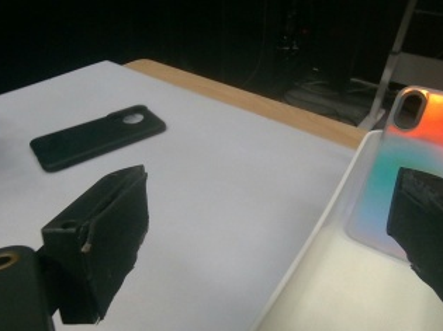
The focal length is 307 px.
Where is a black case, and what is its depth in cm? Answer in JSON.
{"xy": [98, 137], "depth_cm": 40.0}
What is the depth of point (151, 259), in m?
0.272
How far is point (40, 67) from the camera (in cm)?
114.8
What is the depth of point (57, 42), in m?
1.170
